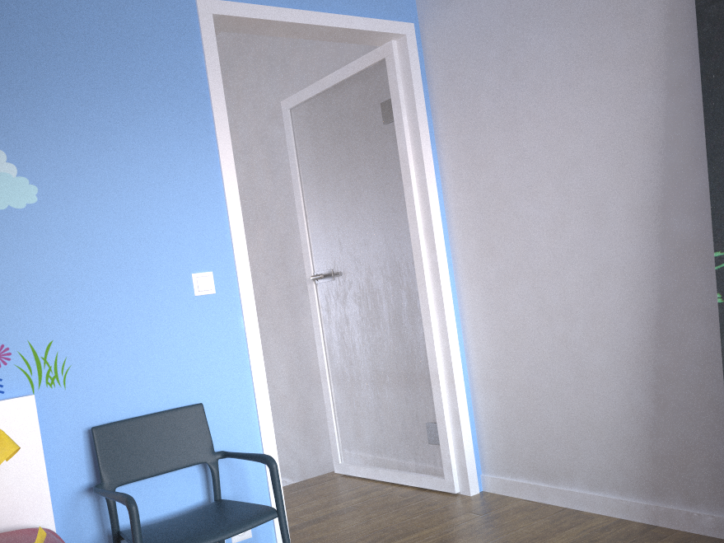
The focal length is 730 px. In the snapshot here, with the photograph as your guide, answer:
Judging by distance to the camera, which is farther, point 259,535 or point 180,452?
point 259,535

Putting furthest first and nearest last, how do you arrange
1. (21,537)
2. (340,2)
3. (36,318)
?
1. (340,2)
2. (36,318)
3. (21,537)

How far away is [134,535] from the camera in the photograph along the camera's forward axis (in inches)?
76.8

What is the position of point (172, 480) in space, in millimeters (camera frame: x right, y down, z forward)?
(-656, 723, 2476)

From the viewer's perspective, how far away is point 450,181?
3.28 metres

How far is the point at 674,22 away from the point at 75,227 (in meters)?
2.03

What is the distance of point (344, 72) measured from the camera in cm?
361

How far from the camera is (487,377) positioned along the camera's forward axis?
3.20 m

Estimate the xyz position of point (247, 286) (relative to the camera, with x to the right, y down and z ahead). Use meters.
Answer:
(-0.43, 0.06, 2.71)

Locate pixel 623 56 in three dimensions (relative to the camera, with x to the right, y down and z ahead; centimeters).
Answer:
(89, -73, 253)

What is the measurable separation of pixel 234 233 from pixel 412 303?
1030 millimetres

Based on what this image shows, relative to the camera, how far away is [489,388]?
320 cm

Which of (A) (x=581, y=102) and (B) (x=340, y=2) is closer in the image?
(A) (x=581, y=102)

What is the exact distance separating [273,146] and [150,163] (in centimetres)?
201

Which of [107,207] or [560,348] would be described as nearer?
[107,207]

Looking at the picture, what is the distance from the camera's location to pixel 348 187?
3.68 m

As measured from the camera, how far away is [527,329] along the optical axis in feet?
9.81

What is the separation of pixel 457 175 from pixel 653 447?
4.55 feet

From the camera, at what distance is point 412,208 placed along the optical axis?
10.9 ft

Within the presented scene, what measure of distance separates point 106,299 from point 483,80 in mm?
1735

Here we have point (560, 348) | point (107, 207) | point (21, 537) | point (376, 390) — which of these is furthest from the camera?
point (376, 390)

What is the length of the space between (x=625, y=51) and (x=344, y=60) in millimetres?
1676

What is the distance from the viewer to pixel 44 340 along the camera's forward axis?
230cm
